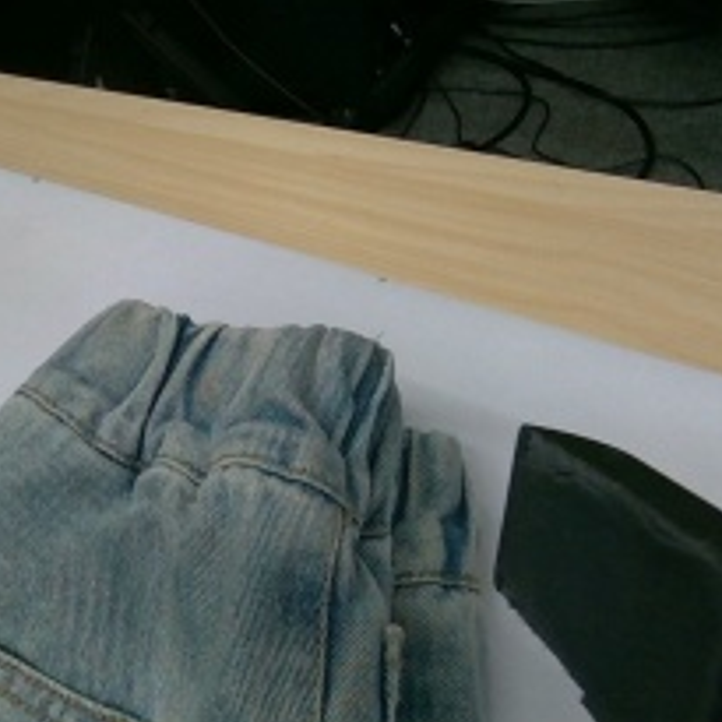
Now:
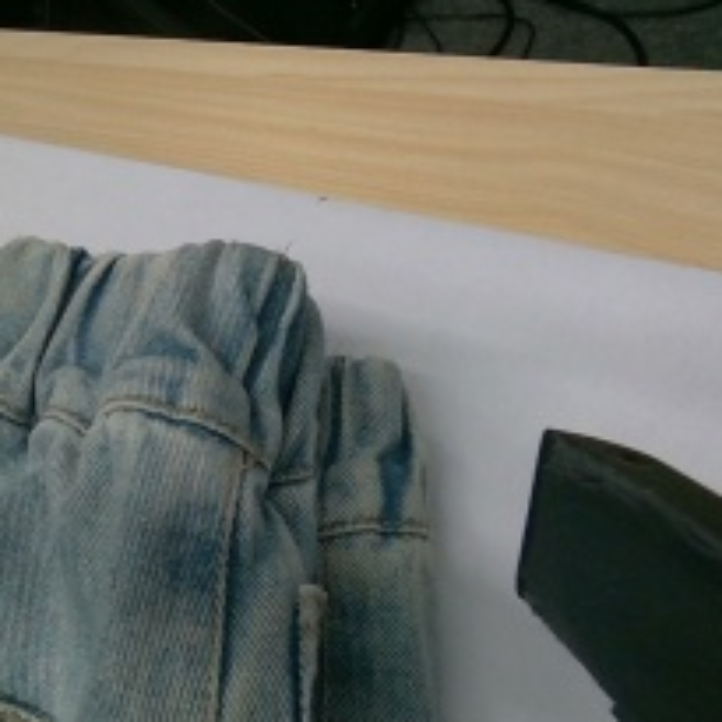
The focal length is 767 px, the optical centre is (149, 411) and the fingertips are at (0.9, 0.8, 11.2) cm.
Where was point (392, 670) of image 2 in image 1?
[452, 705]
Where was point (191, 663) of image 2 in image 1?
[299, 685]
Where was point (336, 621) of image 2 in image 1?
[402, 659]
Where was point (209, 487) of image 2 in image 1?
[316, 538]
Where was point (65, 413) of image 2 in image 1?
[176, 462]
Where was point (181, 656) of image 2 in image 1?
[290, 678]
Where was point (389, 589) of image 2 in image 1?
[449, 635]
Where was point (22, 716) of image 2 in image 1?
out of view
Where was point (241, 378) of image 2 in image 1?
[339, 446]
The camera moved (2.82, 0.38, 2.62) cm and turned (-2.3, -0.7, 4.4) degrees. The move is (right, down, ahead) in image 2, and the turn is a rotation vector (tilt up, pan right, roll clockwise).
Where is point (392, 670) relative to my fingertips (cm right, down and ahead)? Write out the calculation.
Same point in image 1: (452, 705)
Lens distortion: small
With the camera's turn undone = (452, 705) rotated by (2.3, 0.7, -4.4) degrees = (479, 648)
Shift in x = 479 - 392 = 87 px
Pixels from centre = 479 - 149 = 330 px
Depth = (focal length × move right - pixels from centre × move ahead) / shift = (767 × 2.82 - 330 × 2.62) / 87 = (2162.94 - 864.6) / 87 = 1298.34 / 87 = 14.9 cm
Right of the camera = (x - centre x) × depth / focal length = (392 - 149) × 14.9 / 767 = 4.7 cm
Down from the camera = (y - centre y) × depth / focal length = (670 - 411) × 14.9 / 767 = 5.0 cm
Offset = (right, down, depth) - fingertips = (4.7, 5.0, 14.9) - (0.9, 0.8, 11.2) = (3.8, 4.2, 3.7) cm
Between the fingers? no
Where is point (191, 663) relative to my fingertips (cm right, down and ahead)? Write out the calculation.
Same point in image 1: (299, 685)
Lens distortion: small
With the camera's turn undone = (299, 685) rotated by (2.3, 0.7, -4.4) degrees = (326, 639)
Shift in x = 326 - 191 = 135 px
Pixels from centre = 326 - 149 = 177 px
Depth = (focal length × move right - pixels from centre × move ahead) / shift = (767 × 2.82 - 177 × 2.62) / 135 = (2162.94 - 463.74) / 135 = 1699.2 / 135 = 12.6 cm
Right of the camera = (x - centre x) × depth / focal length = (191 - 149) × 12.6 / 767 = 0.7 cm
Down from the camera = (y - centre y) × depth / focal length = (663 - 411) × 12.6 / 767 = 4.1 cm
Offset = (right, down, depth) - fingertips = (0.7, 4.1, 12.6) - (0.9, 0.8, 11.2) = (-0.2, 3.3, 1.4) cm
Between the fingers? no
